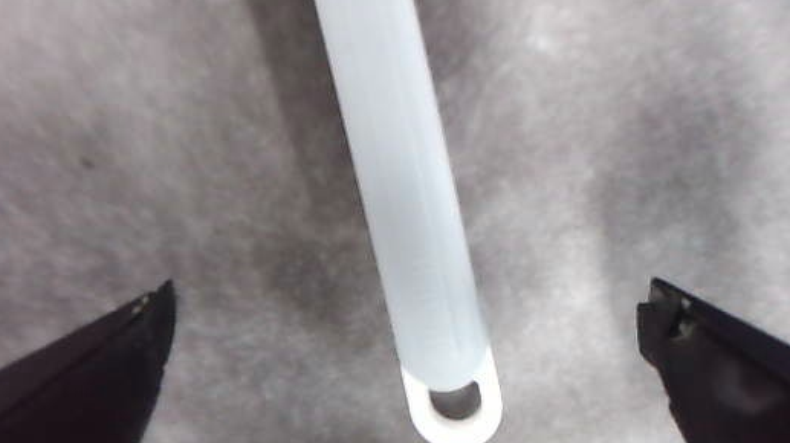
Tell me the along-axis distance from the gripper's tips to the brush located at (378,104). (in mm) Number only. 13
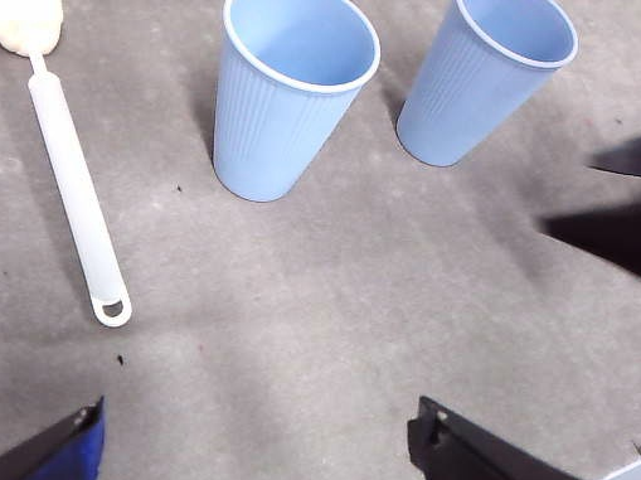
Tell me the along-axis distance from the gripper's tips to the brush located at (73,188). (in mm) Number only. 205
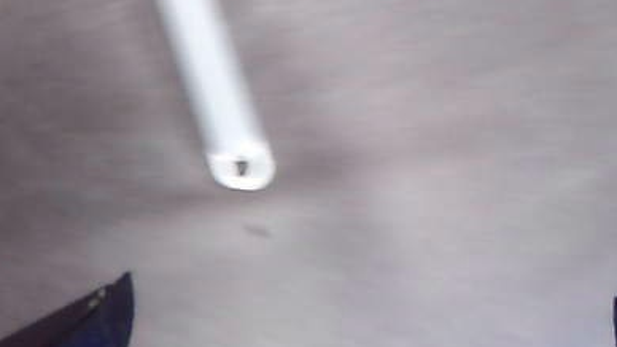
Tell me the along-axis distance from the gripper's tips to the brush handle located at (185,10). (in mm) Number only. 196
